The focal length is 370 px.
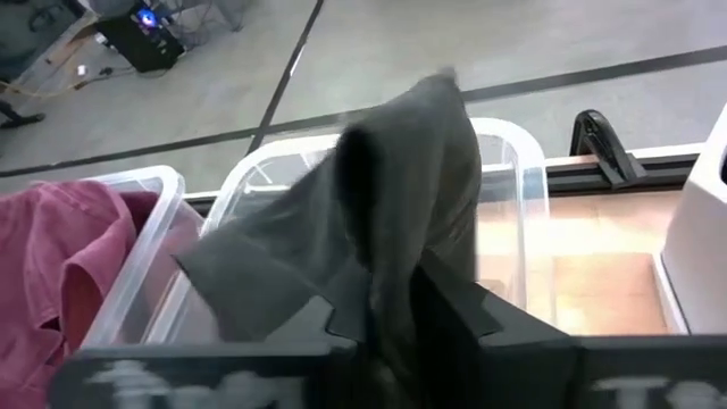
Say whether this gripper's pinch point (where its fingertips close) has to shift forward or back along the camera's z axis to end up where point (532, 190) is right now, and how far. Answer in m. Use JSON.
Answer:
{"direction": "forward", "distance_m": 0.056}

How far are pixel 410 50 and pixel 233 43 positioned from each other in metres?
1.765

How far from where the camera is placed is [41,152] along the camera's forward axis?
329.7 cm

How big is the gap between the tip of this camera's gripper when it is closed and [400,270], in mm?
23

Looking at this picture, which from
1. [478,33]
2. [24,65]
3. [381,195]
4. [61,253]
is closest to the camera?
[381,195]

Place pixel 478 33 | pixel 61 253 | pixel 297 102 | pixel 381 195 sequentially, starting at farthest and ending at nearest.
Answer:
pixel 297 102, pixel 478 33, pixel 61 253, pixel 381 195

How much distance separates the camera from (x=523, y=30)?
6.061 feet

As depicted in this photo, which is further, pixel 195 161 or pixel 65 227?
pixel 195 161

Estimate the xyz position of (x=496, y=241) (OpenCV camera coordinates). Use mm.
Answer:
(114, 33, 312)

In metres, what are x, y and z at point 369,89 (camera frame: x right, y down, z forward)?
(0.042, -0.628, 2.048)

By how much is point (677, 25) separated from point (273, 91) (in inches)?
82.23

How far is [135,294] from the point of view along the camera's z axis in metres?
0.223

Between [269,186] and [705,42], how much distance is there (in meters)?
1.896

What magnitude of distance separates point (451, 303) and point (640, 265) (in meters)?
0.268

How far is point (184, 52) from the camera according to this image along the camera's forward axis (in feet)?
11.119

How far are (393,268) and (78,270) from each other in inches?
9.14

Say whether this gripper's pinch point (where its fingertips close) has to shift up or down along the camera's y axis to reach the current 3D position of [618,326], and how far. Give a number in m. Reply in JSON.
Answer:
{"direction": "down", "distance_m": 0.065}

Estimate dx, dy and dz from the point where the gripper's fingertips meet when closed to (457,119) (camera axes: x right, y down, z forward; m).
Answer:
(0.018, -0.044, 0.003)

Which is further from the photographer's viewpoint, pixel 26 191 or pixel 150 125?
pixel 150 125

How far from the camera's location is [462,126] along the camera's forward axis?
0.116m

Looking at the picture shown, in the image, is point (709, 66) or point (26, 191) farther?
point (709, 66)

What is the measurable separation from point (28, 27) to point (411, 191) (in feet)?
20.604

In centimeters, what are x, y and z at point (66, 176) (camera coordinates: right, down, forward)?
(-226.3, -19.9, 280.5)

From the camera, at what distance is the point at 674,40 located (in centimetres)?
146.9

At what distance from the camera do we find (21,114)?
4020 mm

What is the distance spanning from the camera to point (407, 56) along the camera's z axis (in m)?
2.089

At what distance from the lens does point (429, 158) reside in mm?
96
